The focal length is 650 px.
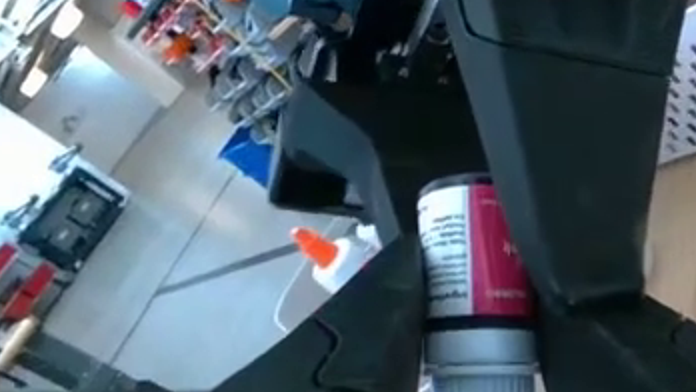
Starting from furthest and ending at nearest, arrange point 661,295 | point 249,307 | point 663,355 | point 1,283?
point 1,283 → point 249,307 → point 661,295 → point 663,355

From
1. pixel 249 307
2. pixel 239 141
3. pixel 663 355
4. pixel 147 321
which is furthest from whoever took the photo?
pixel 147 321

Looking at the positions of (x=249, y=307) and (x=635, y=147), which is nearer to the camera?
(x=635, y=147)

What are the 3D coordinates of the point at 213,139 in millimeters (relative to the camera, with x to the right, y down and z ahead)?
(-1073, -469, 5374)

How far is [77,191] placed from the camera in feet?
16.951

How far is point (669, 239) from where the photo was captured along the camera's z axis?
0.981 ft

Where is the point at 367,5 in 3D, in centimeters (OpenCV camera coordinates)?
(0.5, -4.7, 15.7)

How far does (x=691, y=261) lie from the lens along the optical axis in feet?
0.923

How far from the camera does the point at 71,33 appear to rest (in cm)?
516.5

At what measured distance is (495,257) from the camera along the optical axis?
0.098m

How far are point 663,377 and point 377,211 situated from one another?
0.084 m

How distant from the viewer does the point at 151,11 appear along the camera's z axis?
3200mm

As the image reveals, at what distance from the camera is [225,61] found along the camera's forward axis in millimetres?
3220

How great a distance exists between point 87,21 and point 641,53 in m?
5.649

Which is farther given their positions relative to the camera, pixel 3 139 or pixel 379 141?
pixel 3 139

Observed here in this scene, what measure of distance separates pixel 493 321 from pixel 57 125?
18.306ft

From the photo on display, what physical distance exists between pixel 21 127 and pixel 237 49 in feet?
9.075

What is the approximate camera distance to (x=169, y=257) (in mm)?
5102

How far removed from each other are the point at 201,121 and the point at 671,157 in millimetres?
5285

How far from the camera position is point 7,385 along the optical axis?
7.526 feet

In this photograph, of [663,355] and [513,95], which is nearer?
[663,355]

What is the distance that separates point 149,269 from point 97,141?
111.7cm

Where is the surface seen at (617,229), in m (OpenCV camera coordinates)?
(0.036, 0.004, 0.085)
